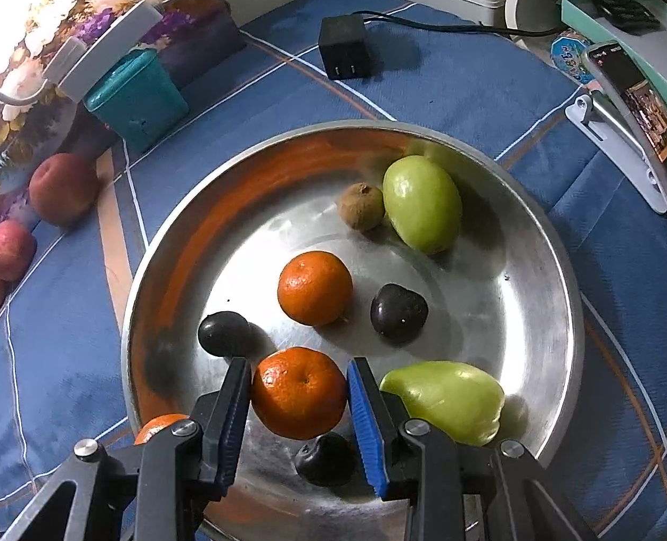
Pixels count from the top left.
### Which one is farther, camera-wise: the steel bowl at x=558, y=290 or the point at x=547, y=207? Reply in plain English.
Checking the steel bowl at x=558, y=290 against the point at x=547, y=207, the farther from the camera turns out to be the point at x=547, y=207.

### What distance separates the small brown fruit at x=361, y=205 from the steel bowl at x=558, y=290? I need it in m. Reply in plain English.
The vector from the small brown fruit at x=361, y=205 to the steel bowl at x=558, y=290 has a length of 0.108 m.

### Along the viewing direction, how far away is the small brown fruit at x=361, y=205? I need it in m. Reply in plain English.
The small brown fruit at x=361, y=205 has a depth from the camera of 0.169 m.

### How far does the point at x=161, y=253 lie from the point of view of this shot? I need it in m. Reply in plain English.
The depth of the point at x=161, y=253 is 0.177 m.

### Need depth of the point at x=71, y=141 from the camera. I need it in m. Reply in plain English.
The z-distance from the camera to the point at x=71, y=141 is 0.272 m.

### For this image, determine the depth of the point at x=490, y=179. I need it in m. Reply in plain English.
The z-distance from the camera to the point at x=490, y=179 is 0.151 m.

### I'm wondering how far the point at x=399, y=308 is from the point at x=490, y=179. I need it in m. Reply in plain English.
The direct distance between the point at x=490, y=179 and the point at x=399, y=308 works out to 0.083 m.

